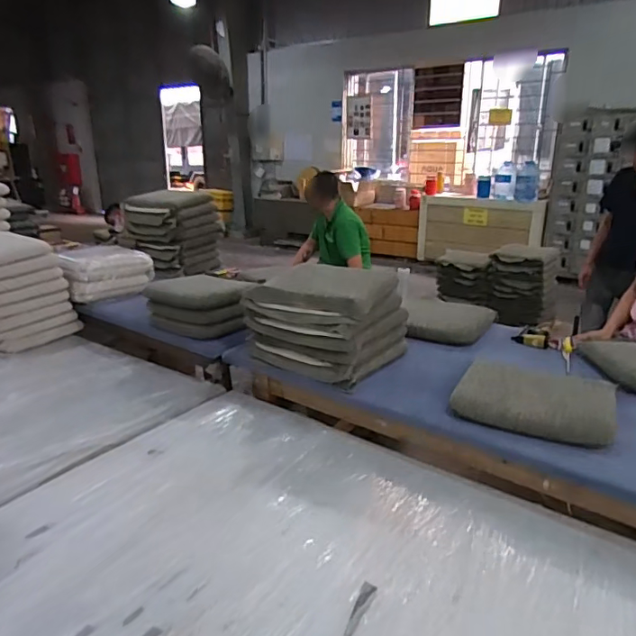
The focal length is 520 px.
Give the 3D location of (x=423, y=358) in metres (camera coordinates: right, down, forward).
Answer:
(0.406, 0.154, 1.979)

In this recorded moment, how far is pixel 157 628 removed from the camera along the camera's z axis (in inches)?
41.24

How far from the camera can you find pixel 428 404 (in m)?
1.620

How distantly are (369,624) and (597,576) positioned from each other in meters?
0.532

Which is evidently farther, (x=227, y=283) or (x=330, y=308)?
(x=227, y=283)

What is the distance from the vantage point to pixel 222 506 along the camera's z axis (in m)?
1.380

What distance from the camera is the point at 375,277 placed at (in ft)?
6.194

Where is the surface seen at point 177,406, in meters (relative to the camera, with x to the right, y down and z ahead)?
(-0.521, 0.328, 1.908)

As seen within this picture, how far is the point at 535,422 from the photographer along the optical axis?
1444 millimetres

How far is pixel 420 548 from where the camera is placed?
1.232m

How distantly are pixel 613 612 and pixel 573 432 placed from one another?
0.463 m

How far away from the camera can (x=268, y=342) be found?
6.170 feet

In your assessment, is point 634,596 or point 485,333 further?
point 485,333

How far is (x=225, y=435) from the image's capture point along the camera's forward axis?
1.718 m

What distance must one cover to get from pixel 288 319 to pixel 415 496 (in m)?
0.713

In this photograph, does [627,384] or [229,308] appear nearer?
[627,384]

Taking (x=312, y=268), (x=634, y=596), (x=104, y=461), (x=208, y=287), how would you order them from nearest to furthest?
1. (x=634, y=596)
2. (x=104, y=461)
3. (x=312, y=268)
4. (x=208, y=287)

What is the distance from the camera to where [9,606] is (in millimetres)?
1086

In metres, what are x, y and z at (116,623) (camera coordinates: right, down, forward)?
(-0.412, 0.625, 1.054)

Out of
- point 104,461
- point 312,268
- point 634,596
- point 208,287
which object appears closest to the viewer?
point 634,596

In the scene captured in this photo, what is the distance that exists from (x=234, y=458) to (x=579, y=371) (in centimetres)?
122.4

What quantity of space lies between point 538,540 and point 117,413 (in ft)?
4.502

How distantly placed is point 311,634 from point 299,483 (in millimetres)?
476
